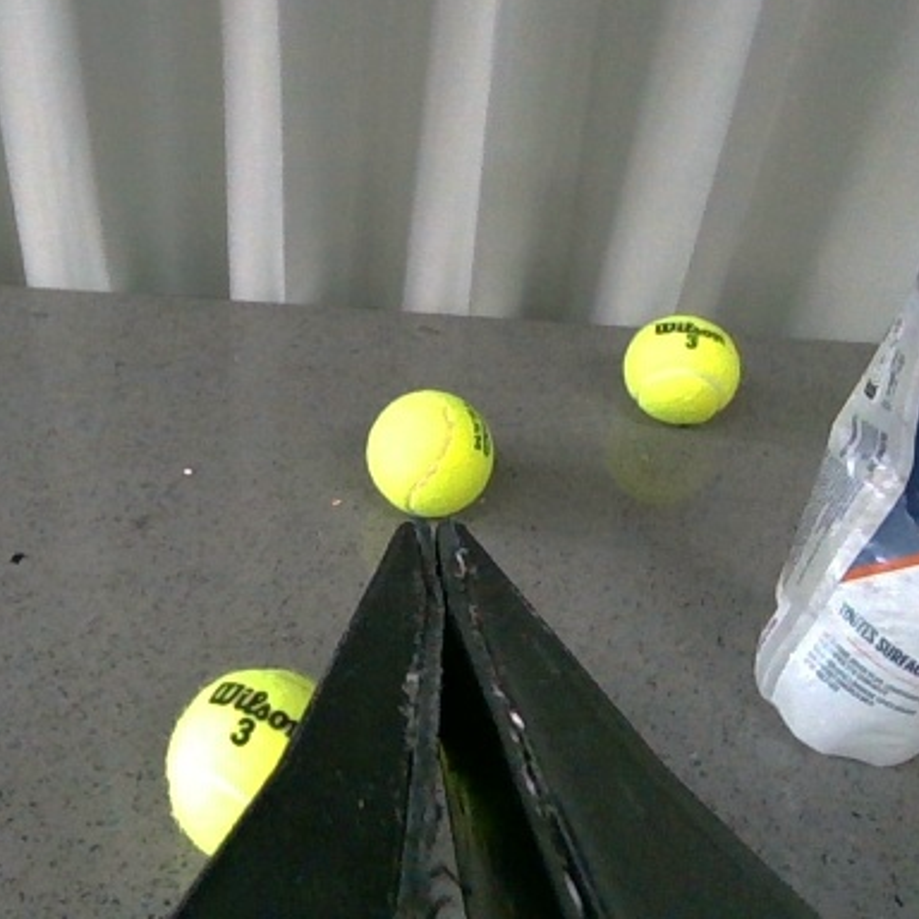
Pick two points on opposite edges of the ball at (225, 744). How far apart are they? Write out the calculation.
Actual span ~ 5.8 cm
Edges: (177, 817), (275, 670)
Span in the image = sqrt((275 - 177)**2 + (817 - 670)**2) = 177 px
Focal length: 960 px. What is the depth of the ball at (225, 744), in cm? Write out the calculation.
Distance = focal length * actual span / span in the image = 960 * 5.8 / 177 = 31.5 cm
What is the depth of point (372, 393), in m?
0.619
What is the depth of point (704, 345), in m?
0.576
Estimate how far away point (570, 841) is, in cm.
6.0
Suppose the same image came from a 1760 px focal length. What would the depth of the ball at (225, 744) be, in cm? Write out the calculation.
Distance = focal length * actual span / span in the image = 1760 * 5.8 / 177 = 57.7 cm
